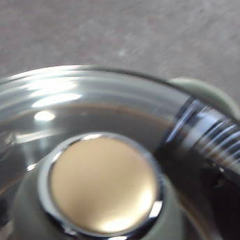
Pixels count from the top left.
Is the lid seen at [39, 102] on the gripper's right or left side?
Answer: left
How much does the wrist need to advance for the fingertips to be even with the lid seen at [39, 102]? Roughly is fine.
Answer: 9 cm
